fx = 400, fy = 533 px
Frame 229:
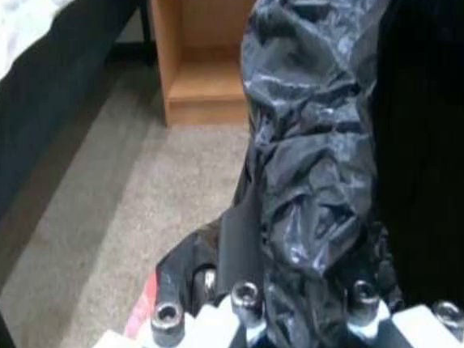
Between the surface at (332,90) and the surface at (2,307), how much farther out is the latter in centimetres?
57.5 centimetres
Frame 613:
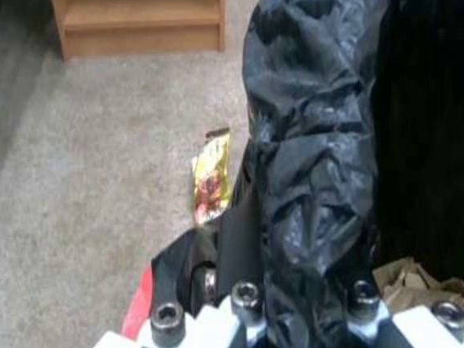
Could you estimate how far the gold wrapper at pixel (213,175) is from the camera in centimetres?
69.6 centimetres
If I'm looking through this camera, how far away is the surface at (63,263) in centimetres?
60.2 centimetres
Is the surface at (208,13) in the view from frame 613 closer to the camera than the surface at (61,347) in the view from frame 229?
no
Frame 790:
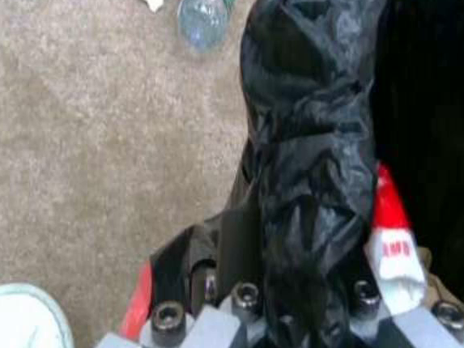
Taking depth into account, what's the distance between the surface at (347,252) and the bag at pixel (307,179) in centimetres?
1.7 centimetres
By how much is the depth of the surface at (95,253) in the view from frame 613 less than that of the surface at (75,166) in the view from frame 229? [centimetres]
34.9 centimetres
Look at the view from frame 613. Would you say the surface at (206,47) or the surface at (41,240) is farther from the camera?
the surface at (206,47)
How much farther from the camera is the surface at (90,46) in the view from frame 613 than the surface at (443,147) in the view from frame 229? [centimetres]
76.3 centimetres
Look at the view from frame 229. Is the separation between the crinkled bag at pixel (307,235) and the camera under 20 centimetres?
yes
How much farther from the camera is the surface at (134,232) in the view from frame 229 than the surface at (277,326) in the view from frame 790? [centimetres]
70.3 centimetres
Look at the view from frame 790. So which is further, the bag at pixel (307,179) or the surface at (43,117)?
the surface at (43,117)
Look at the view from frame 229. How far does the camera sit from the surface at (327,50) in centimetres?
10.9 centimetres
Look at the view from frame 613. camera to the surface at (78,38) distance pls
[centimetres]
93.8 centimetres
